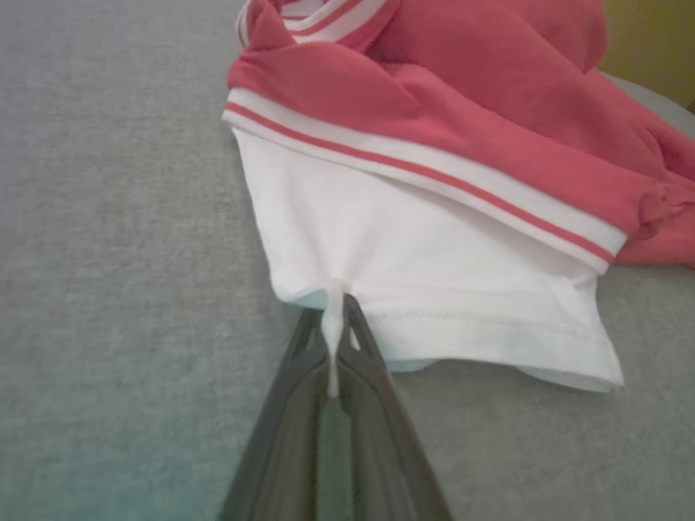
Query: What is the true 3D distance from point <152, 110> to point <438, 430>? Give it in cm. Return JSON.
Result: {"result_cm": 15.2}
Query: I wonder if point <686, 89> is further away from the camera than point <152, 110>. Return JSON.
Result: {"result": true}
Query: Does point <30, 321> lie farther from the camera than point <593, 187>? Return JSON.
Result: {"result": false}
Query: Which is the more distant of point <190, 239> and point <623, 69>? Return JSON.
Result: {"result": "point <623, 69>"}
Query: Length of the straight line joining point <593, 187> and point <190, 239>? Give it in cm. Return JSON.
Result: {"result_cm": 14.7}
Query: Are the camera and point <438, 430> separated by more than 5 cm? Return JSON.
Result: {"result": true}
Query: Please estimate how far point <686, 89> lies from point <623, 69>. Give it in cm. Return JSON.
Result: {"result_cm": 16.6}
